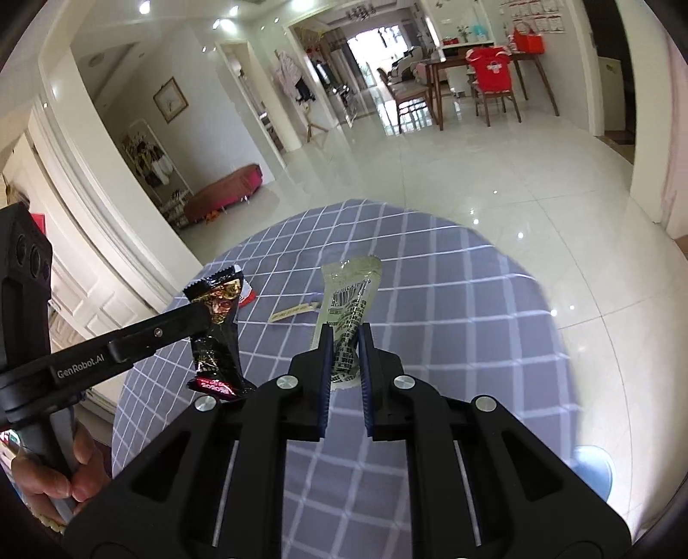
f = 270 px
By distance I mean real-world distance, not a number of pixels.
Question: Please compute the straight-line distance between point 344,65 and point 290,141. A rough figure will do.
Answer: About 2.0 metres

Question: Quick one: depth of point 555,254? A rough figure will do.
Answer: About 1.0 metres

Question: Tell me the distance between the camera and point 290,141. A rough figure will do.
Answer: About 4.0 metres

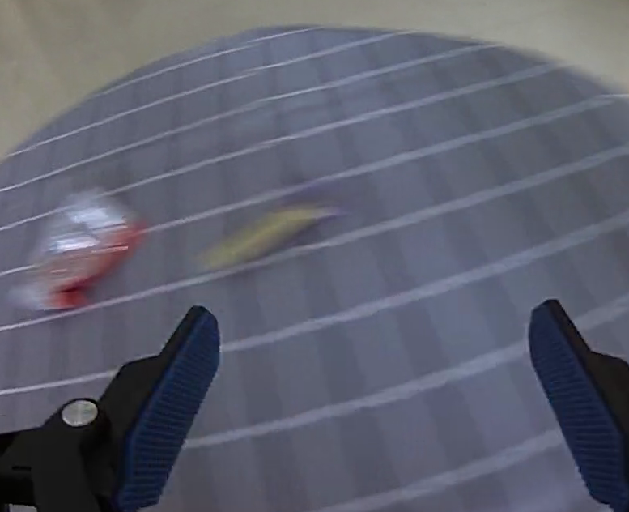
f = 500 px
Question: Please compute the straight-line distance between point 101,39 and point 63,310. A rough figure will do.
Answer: About 2.2 metres

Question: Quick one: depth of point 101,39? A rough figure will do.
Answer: About 2.0 metres

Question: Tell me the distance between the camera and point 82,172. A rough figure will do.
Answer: About 0.3 metres

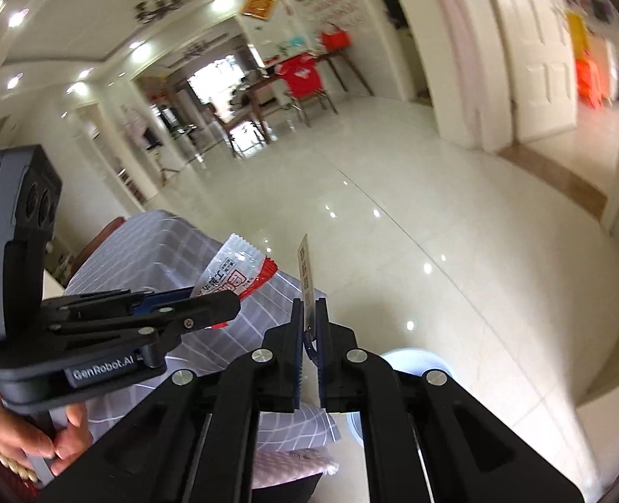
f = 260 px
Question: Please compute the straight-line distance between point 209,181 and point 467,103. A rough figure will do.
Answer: About 2.8 metres

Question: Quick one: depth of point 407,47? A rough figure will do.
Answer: About 2.0 metres

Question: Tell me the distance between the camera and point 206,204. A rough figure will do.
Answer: About 2.4 metres

